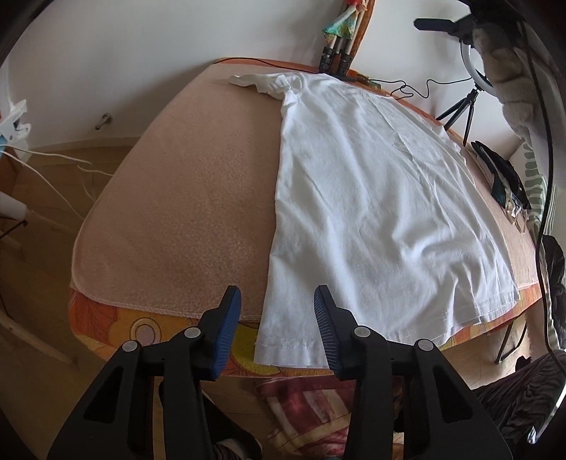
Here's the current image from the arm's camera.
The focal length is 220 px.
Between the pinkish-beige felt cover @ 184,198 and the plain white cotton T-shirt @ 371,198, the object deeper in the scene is the plain white cotton T-shirt.
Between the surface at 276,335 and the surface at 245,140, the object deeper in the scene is the surface at 245,140.
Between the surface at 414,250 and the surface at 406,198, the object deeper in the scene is the surface at 406,198.
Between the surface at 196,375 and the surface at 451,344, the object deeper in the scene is the surface at 451,344.
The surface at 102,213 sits 5.9 in from the camera.
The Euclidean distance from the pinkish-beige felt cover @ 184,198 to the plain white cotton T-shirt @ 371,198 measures 6.9 in.
